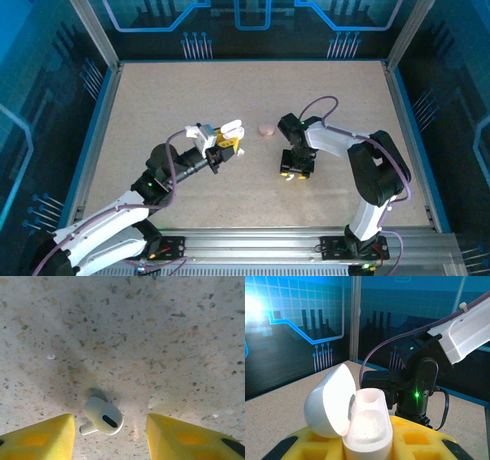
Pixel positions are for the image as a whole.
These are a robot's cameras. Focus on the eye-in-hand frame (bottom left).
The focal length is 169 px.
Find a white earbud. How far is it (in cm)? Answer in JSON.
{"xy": [103, 418], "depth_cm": 8.5}
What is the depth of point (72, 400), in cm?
9.7
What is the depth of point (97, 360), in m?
0.081
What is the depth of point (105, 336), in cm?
7.3
